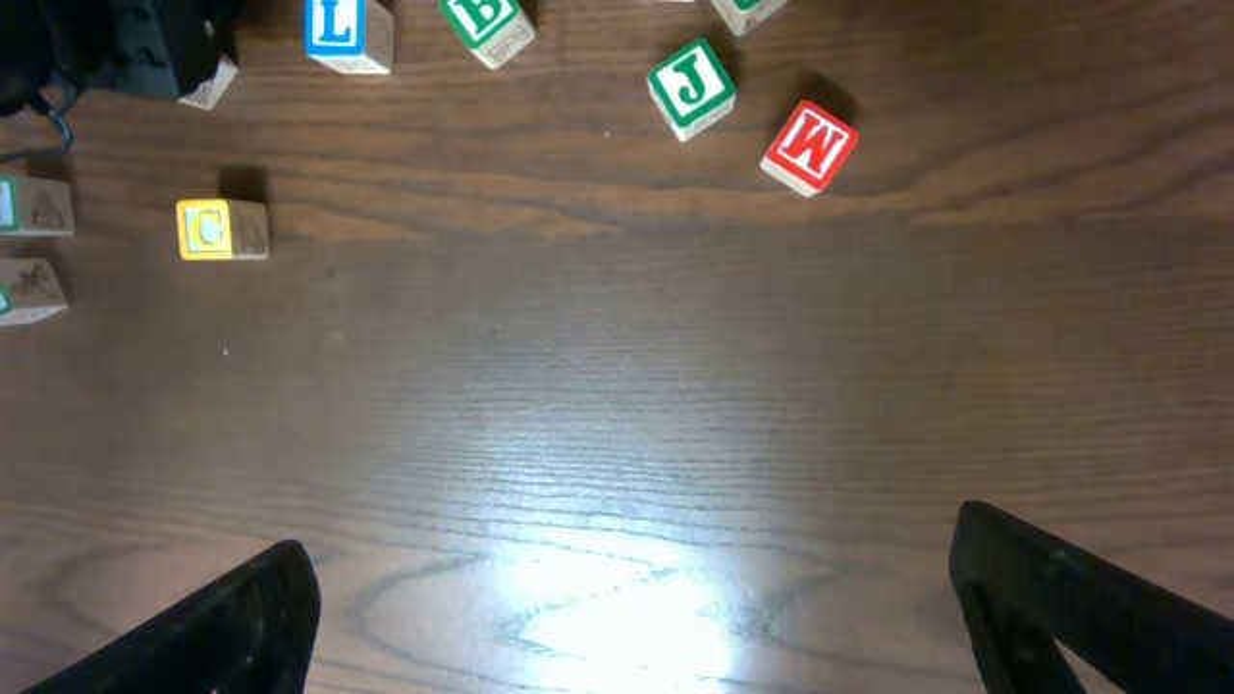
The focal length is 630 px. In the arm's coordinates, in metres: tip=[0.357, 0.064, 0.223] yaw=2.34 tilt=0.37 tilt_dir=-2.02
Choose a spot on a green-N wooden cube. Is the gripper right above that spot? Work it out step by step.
Green-N wooden cube: pixel (691, 85)
Going straight down, the gripper lands at: (671, 374)
Gap right in the image ≈ 0.008 m
Gap up in the image ≈ 0.134 m
Image right, in the arm's axes = (cos(yaw), sin(yaw)) = (cos(2.34), sin(2.34)) = (-0.696, 0.718)
Image up, in the arm's axes = (-sin(yaw), cos(yaw)) = (-0.718, -0.696)
Move = gap right * image right + gap up * image up = 0.008 * (-0.696, 0.718) + 0.134 * (-0.718, -0.696) = (-0.102, -0.088) m
Goal = tip + move = (0.357, 0.064) + (-0.102, -0.088) = (0.255, -0.024) m
Length of the move = sqrt((-0.102)^2 + (-0.088)^2) = 0.135 m
Lined up (within 0.02 m)? 0.135 >= 0.02, so no
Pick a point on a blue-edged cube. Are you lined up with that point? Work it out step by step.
Blue-edged cube: pixel (353, 54)
Going straight down, the gripper lands at: (671, 374)
Gap right in the image ≈ -0.151 m
Gap up in the image ≈ 0.153 m
Image right, in the arm's axes = (cos(yaw), sin(yaw)) = (cos(2.34), sin(2.34)) = (-0.696, 0.718)
Image up, in the arm's axes = (-sin(yaw), cos(yaw)) = (-0.718, -0.696)
Move = gap right * image right + gap up * image up = -0.151 * (-0.696, 0.718) + 0.153 * (-0.718, -0.696) = (-0.005, -0.215) m
Goal = tip + move = (0.357, 0.064) + (-0.005, -0.215) = (0.352, -0.151) m
Length of the move = sqrt((-0.005)^2 + (-0.215)^2) = 0.215 m
Lined up (within 0.02 m)? 0.215 >= 0.02, so no
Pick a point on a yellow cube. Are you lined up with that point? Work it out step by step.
Yellow cube: pixel (224, 224)
Going straight down, the gripper lands at: (671, 374)
Gap right in the image ≈ -0.225 m
Gap up in the image ≈ 0.075 m
Image right, in the arm's axes = (cos(yaw), sin(yaw)) = (cos(2.34), sin(2.34)) = (-0.696, 0.718)
Image up, in the arm's axes = (-sin(yaw), cos(yaw)) = (-0.718, -0.696)
Move = gap right * image right + gap up * image up = -0.225 * (-0.696, 0.718) + 0.075 * (-0.718, -0.696) = (0.103, -0.214) m
Goal = tip + move = (0.357, 0.064) + (0.103, -0.214) = (0.460, -0.150) m
Length of the move = sqrt(0.103^2 + (-0.214)^2) = 0.237 m
Lined up (within 0.02 m)? 0.237 >= 0.02, so no
